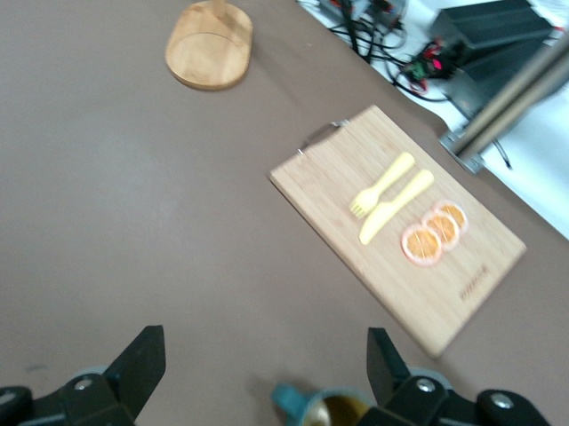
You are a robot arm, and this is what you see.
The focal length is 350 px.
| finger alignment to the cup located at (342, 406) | 2.5 inches right, then 5.4 inches down |
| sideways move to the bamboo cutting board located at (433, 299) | 8.1 inches right |
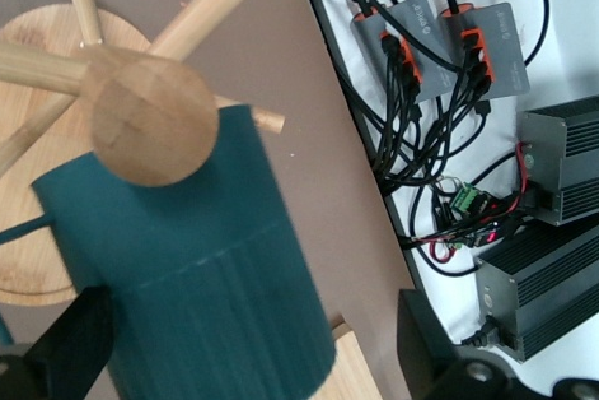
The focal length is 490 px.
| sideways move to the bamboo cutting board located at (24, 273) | 6.9 inches left |
